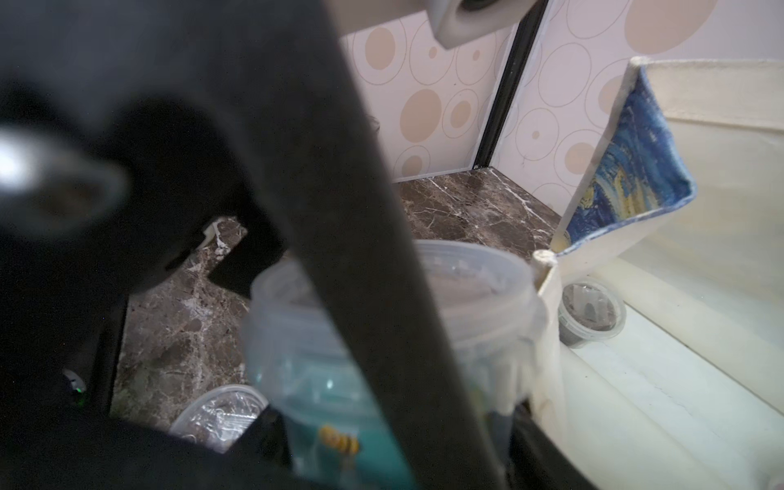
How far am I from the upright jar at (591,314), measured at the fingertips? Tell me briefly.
Distance from the claw tips to the upright jar at (591,314) is estimated at 0.310 m.
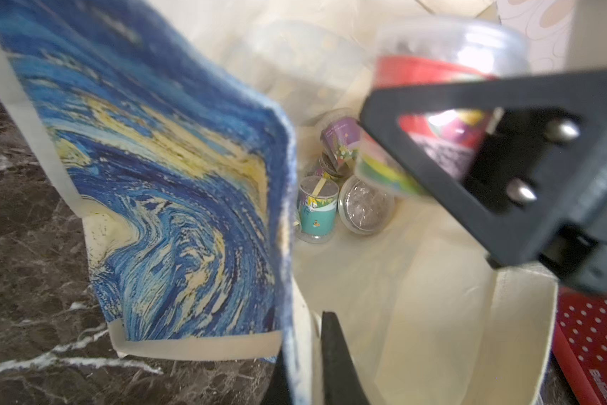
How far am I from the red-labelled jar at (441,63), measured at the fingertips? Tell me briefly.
Distance from the claw tips to the red-labelled jar at (441,63) is estimated at 0.108 m.
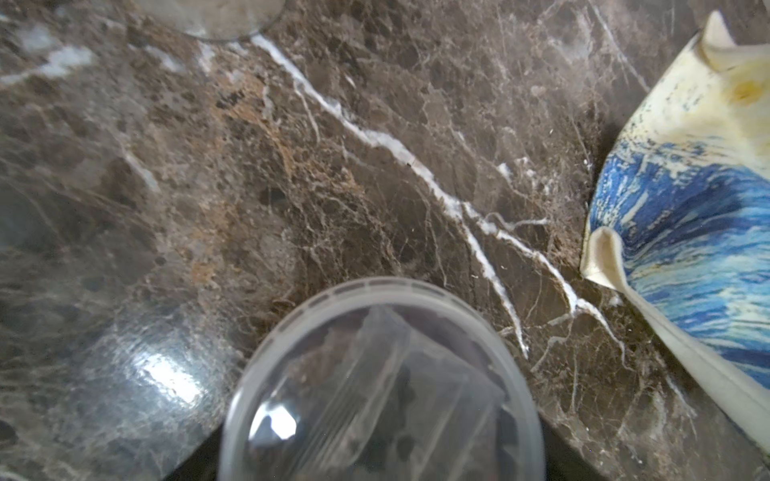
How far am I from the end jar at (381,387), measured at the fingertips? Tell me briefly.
Distance from the claw tips to the end jar at (381,387) is estimated at 0.039 m.
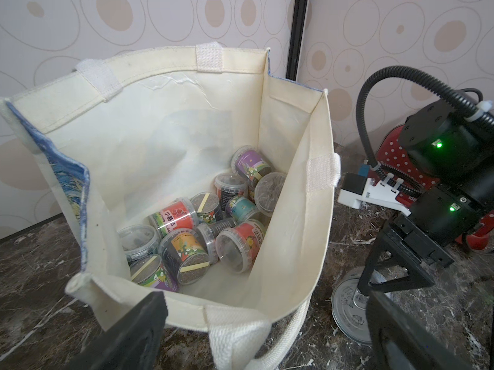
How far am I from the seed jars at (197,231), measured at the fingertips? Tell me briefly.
Distance from the claw tips to the seed jars at (197,231) is estimated at 0.288 m.
